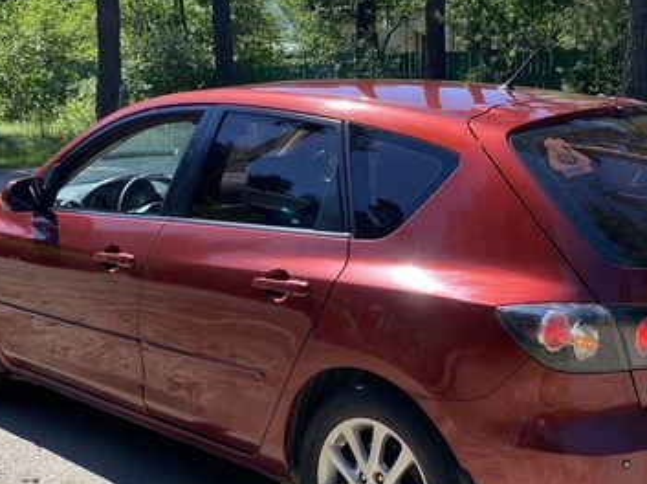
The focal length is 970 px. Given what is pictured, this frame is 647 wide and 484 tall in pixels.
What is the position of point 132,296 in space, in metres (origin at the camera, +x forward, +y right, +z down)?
(3.99, -0.78, 0.22)

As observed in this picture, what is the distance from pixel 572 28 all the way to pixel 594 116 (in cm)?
2083

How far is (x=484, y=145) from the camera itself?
317 cm

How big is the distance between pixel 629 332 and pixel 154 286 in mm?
1886

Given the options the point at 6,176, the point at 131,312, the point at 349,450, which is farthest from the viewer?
the point at 6,176

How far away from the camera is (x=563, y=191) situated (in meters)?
3.06

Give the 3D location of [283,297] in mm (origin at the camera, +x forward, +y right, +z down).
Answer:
(3365, -139, 193)

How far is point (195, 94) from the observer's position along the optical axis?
4127 mm

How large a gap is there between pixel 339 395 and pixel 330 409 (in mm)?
65

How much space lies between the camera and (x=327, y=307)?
127 inches

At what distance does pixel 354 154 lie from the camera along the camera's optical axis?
136 inches

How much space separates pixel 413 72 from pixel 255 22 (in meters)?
4.75

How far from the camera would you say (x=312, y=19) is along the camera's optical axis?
2580 centimetres

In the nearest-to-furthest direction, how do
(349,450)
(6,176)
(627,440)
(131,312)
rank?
(627,440) → (349,450) → (131,312) → (6,176)

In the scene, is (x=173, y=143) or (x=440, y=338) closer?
(x=440, y=338)

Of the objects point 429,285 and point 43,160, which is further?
point 43,160

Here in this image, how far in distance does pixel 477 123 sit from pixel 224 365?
1.28 metres

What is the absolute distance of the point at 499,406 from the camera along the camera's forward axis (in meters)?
2.83

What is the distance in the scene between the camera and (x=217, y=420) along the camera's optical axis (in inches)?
147

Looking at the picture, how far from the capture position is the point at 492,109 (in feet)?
11.2

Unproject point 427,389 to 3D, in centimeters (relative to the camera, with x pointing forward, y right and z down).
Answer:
(295, 32, 45)

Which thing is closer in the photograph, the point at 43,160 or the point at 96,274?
the point at 96,274

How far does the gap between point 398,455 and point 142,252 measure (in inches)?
56.6
